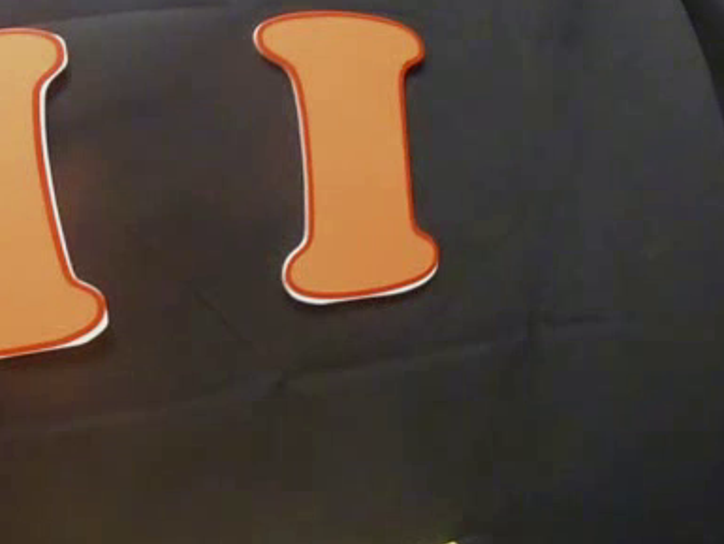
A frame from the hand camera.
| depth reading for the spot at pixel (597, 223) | 66.2 centimeters |
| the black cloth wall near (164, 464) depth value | 48.9 centimeters |
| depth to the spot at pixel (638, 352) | 72.5 centimeters |
